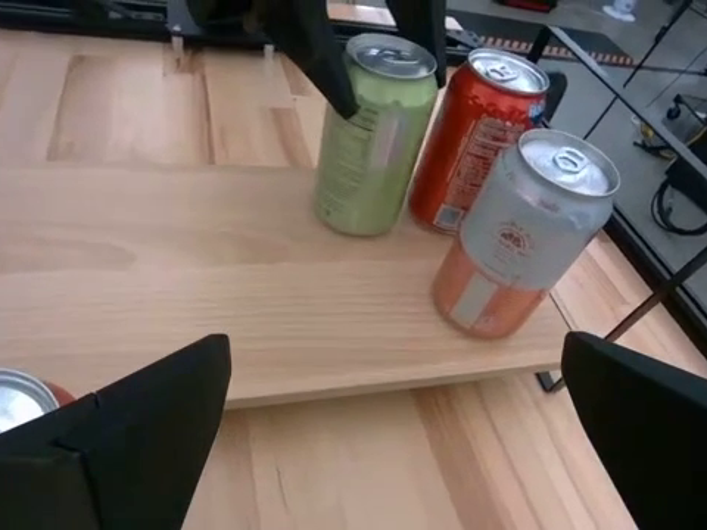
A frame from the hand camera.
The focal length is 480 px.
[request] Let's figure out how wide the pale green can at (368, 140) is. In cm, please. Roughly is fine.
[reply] 6
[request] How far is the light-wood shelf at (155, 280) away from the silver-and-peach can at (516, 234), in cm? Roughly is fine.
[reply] 22
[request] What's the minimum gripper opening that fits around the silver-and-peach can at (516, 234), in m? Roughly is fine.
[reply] 0.06
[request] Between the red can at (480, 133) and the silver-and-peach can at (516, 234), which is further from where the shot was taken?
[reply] red can
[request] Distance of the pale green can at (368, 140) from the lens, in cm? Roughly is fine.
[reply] 29
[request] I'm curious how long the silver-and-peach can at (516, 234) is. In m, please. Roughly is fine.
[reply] 0.13
